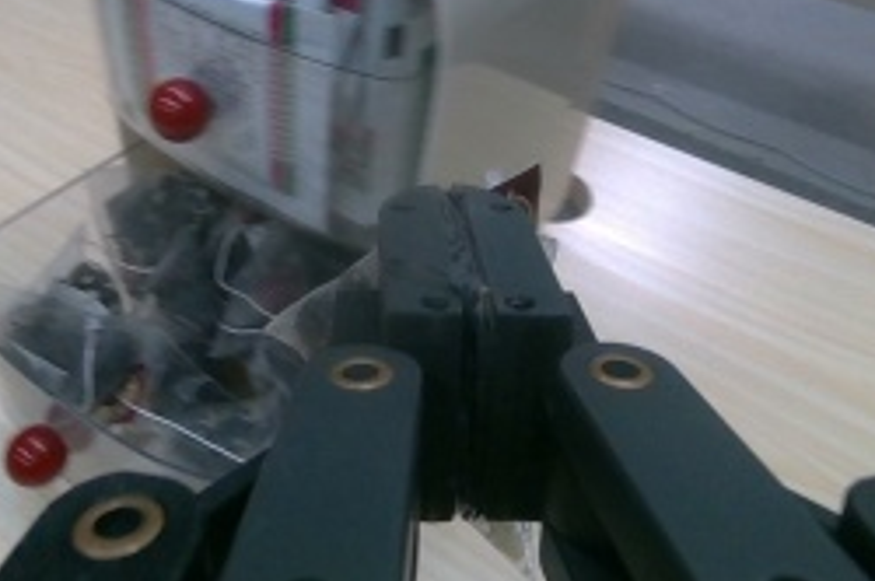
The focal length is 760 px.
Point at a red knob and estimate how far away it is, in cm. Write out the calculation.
Pixel: (180, 106)
Edge pixels: (157, 87), (202, 132)
Apparent size = √((202 - 157)² + (132 - 87)²) = 64 px
Actual size ≈ 1.6 cm
Depth = focal length × actual size / apparent size = 760 × 1.6 / 64 = 19.0 cm
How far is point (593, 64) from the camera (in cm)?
29.3
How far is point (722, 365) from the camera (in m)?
0.327
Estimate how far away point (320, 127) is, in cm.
19.4
